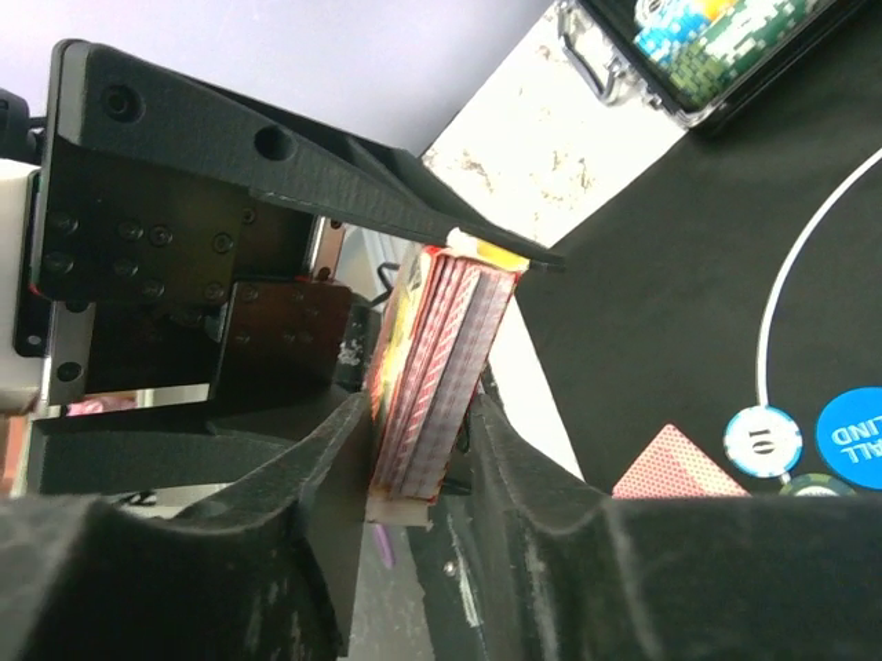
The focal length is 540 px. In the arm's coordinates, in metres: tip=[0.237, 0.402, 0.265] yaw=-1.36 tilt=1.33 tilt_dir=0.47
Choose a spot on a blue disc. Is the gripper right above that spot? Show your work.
Blue disc: pixel (849, 423)
Going straight down, the gripper lands at: (747, 466)
Offset right in the picture ≈ 0.055 m
Offset up in the picture ≈ 0.017 m
Picture right, in the arm's axes = (cos(yaw), sin(yaw)) = (cos(-1.36), sin(-1.36)) = (0.209, -0.978)
Picture up, in the arm's axes = (-sin(yaw), cos(yaw)) = (0.978, 0.209)
Move = offset right × picture right + offset up × picture up = 0.055 × (0.209, -0.978) + 0.017 × (0.978, 0.209) = (0.028, -0.050) m
Target = tip + move = (0.237, 0.402) + (0.028, -0.050) = (0.265, 0.352) m
Length of the move = √(0.028² + (-0.050)²) = 0.057 m
Lined up (within 0.02 m)? 0.057 ≥ 0.02, so no
